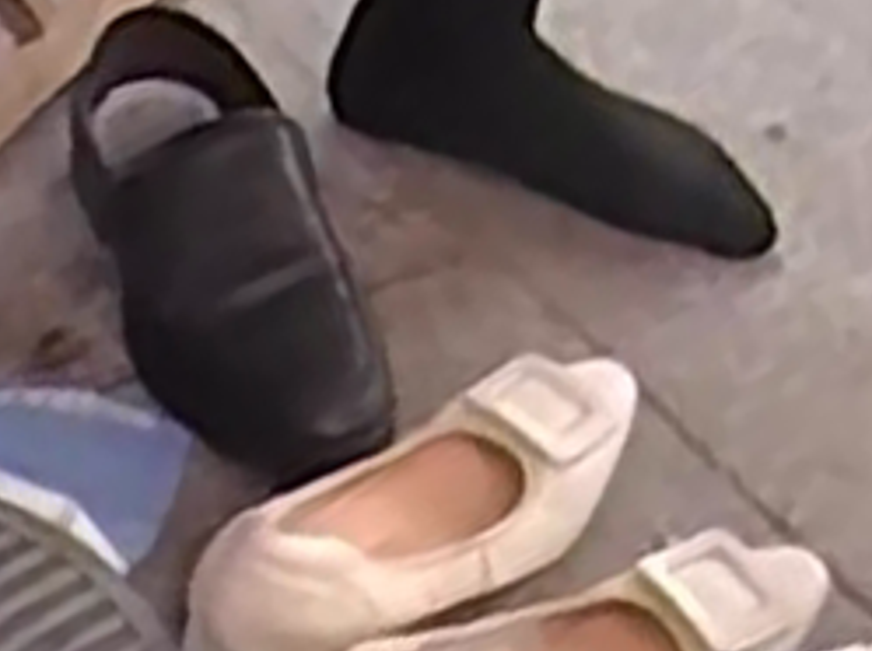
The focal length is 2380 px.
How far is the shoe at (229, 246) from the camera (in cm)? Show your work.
Edge pixels: (130, 12), (304, 482)
Real size across the view ≈ 22.7 cm
Size in the image = √((304 − 130)² + (482 − 12)²) = 501 px
Distance from the camera = focal length × real size ÷ size in the image = 2380 × 22.7 ÷ 501 = 107.8 cm
